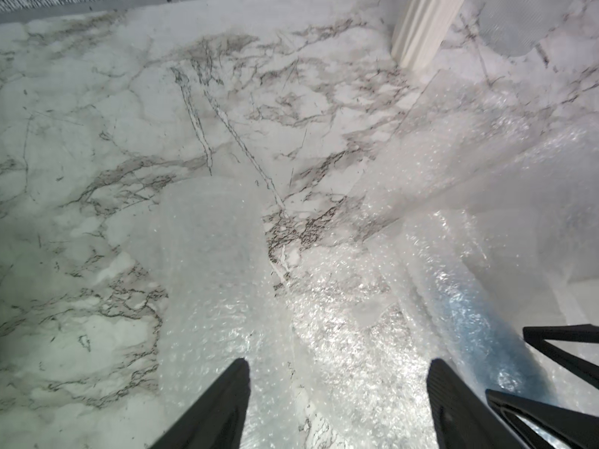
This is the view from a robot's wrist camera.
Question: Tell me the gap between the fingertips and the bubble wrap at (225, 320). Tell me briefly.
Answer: My estimate: 11.5 centimeters.

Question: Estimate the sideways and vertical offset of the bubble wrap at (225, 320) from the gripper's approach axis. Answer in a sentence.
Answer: Move 7.8 centimeters left and 4.7 centimeters down.

